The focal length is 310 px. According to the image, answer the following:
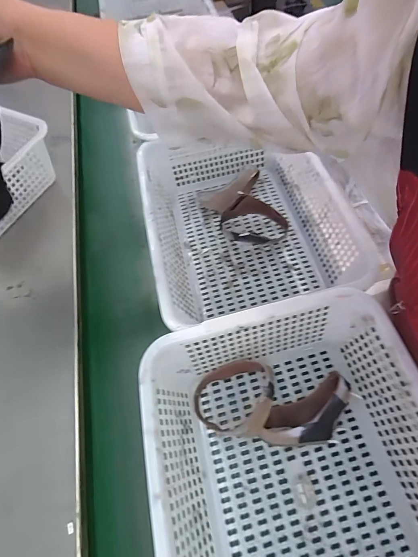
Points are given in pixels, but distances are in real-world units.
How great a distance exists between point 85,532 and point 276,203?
569mm

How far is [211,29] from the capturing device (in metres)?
0.268

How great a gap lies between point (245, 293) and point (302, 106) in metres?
0.327

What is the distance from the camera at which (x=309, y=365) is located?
1.497ft

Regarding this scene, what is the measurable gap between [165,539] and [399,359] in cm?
29.5

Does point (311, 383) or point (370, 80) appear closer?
point (370, 80)

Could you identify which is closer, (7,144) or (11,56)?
(11,56)

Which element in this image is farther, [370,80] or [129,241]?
[129,241]

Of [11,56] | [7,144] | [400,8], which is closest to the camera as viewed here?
[400,8]

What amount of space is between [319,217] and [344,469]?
0.358m

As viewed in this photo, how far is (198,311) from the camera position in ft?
1.692

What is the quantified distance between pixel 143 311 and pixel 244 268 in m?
0.341

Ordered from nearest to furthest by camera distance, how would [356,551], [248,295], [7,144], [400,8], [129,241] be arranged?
[400,8]
[356,551]
[248,295]
[7,144]
[129,241]

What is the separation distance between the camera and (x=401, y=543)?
1.181 feet

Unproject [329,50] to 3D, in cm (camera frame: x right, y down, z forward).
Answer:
(8.4, -15.9, 20.2)

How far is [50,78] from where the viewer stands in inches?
11.71

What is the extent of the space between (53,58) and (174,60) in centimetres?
11.2

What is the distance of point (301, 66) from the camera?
0.223 m

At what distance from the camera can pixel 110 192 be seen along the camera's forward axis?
71.7 centimetres

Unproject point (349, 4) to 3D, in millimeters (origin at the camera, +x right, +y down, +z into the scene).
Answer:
(93, -183, 189)

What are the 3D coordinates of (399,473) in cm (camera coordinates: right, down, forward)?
(22.7, 23.0, 37.7)

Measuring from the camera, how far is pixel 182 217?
2.000 ft

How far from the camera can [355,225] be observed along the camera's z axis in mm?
441
